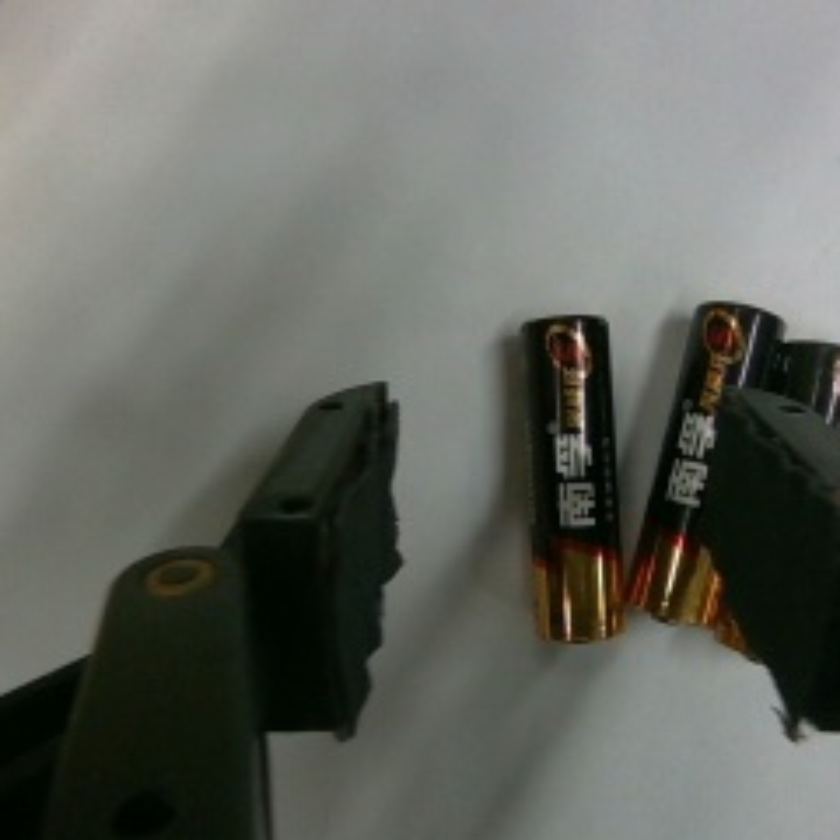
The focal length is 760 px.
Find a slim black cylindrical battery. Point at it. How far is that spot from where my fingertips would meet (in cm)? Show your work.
Where the fingertips would meet: pixel (547, 471), depth ≈ 11.4 cm
Slim black cylindrical battery: pixel (568, 351), depth ≈ 11.4 cm
Forward = object depth - fingertip depth = 11.4 - 11.4 = 0.0 cm
Right of the fingertips ≈ 0.3 cm
Down from the fingertips ≈ -1.8 cm
Total distance = sqrt(forward^2 + right^2 + down^2) = sqrt(0.0^2 + 0.3^2 + (-1.8)^2) = 1.8 cm
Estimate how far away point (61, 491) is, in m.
0.127
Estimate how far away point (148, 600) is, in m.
0.064
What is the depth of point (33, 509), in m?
0.127
